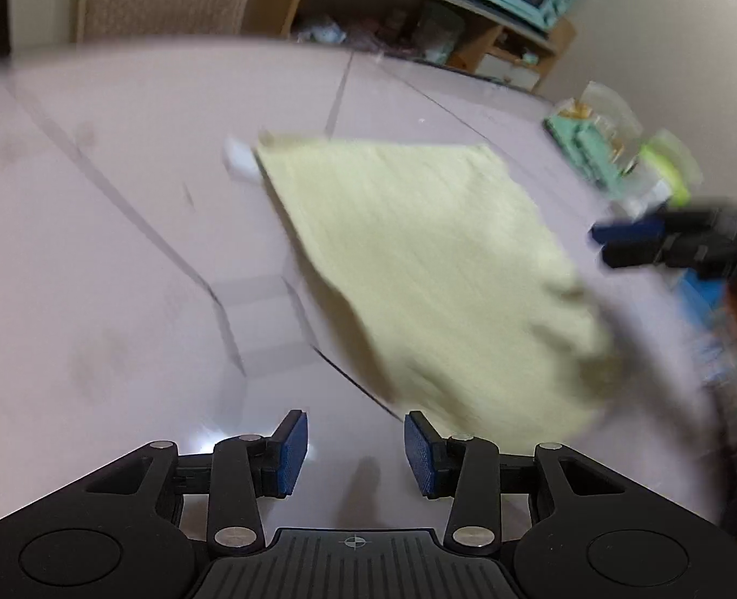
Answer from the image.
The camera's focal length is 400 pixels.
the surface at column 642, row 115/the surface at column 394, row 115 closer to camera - The surface at column 394, row 115.
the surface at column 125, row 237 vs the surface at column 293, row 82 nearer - The surface at column 125, row 237.
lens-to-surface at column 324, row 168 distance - 29.7 centimeters.
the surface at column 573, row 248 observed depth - 39.1 centimeters.
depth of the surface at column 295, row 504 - 16.8 centimeters.
